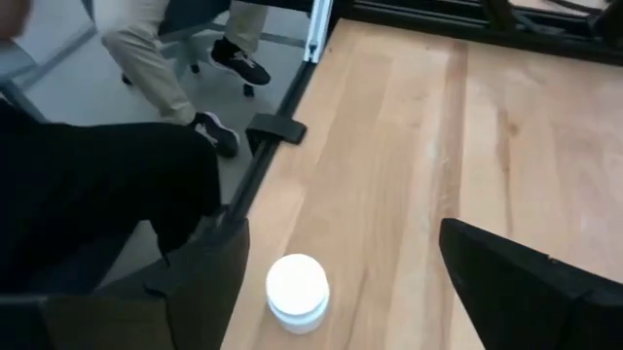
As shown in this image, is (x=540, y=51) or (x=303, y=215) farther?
(x=540, y=51)

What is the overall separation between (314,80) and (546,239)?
11.28 inches

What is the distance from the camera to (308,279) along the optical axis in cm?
18.2

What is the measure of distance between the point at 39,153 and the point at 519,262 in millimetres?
624

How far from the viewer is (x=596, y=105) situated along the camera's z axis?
14.09 inches

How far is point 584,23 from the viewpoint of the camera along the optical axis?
405 millimetres

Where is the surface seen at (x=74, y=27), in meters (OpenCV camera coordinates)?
(-1.357, -0.845, 1.767)

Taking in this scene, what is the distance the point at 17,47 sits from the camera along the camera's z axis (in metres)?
0.542

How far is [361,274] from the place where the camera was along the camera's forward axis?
25.4 centimetres

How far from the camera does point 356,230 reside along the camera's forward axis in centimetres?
27.5

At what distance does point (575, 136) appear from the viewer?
13.08 inches

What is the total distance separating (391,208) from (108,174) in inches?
17.10

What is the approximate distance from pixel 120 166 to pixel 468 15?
557mm

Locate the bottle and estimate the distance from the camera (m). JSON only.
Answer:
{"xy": [296, 290], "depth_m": 0.179}

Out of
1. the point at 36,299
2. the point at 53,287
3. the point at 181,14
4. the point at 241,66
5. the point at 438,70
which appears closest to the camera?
the point at 36,299

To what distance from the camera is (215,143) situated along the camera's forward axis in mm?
1234

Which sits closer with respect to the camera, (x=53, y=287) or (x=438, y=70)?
(x=438, y=70)

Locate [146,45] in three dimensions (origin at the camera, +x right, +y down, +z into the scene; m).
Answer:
(-0.539, -0.424, 1.007)
